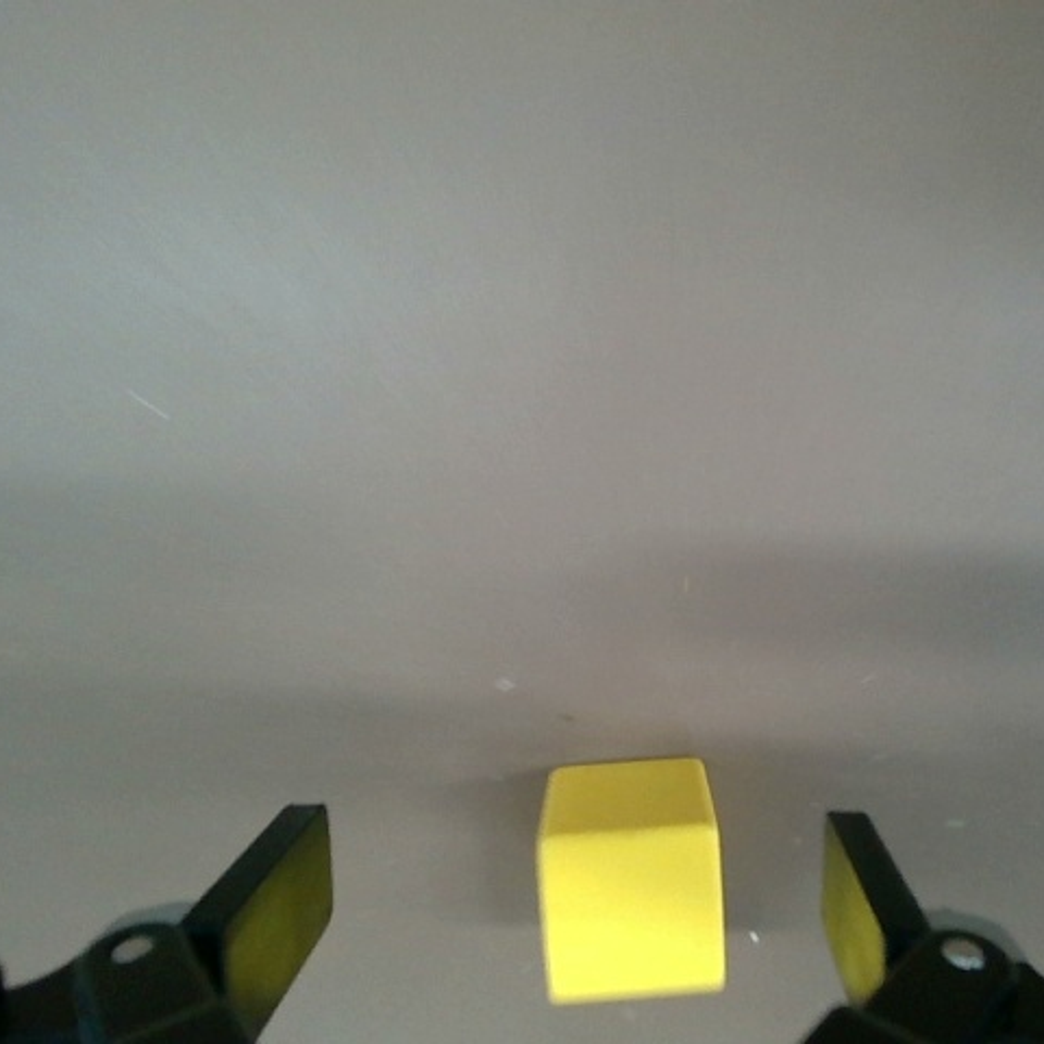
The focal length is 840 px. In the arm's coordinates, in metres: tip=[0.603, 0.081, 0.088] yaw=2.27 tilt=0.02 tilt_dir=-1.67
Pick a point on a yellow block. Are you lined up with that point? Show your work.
Yellow block: at (627, 831)
Where the gripper would land: (606, 682)
Offset right in the picture ≈ 0.006 m
Offset up in the picture ≈ -0.029 m
Picture right, in the arm's axes = (cos(yaw), sin(yaw)) = (cos(2.27), sin(2.27)) = (-0.644, 0.765)
Picture up, in the arm's axes = (-sin(yaw), cos(yaw)) = (-0.765, -0.644)
Move = offset right × picture right + offset up × picture up = 0.006 × (-0.644, 0.765) + (-0.029) × (-0.765, -0.644) = (0.018, 0.023) m
New position = tip + move = (0.603, 0.081) + (0.018, 0.023) = (0.621, 0.104) m
Length of the move = √(0.018² + 0.023²) = 0.029 m
Lined up (within 0.02 m)? 0.029 ≥ 0.02, so no
